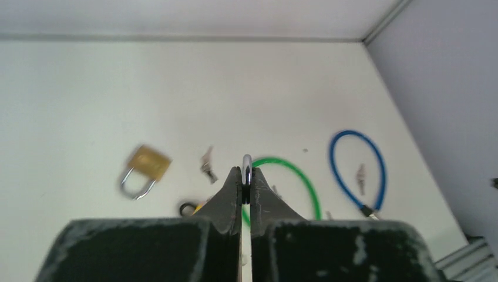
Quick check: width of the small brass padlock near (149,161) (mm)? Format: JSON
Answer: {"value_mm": 62}
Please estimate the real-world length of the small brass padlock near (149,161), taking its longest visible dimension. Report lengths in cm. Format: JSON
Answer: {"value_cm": 9.9}
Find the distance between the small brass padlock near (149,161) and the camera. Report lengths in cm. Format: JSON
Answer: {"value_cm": 49.3}
